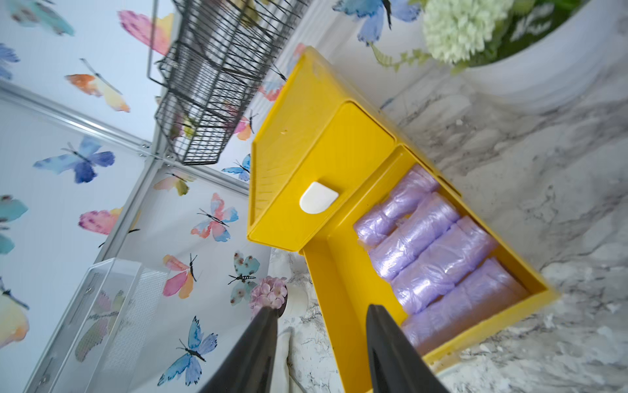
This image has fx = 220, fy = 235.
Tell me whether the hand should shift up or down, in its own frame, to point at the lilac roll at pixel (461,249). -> down
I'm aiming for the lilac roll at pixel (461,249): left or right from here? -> right
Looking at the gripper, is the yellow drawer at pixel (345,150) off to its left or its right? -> right
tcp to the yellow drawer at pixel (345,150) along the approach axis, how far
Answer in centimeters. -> approx. 14.0 centimeters
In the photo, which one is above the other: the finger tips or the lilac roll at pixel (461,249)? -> the lilac roll at pixel (461,249)
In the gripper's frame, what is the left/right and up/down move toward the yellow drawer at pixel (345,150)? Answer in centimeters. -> right: 2.7 centimeters, up: 3.0 centimeters
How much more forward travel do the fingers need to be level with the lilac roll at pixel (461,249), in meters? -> approx. 0.088 meters
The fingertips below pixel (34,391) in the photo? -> no
